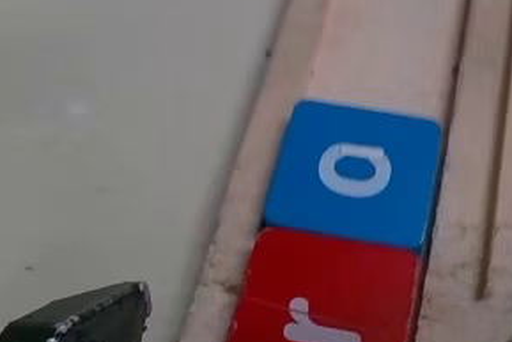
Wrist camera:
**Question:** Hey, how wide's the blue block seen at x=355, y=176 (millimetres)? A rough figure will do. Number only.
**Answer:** 34

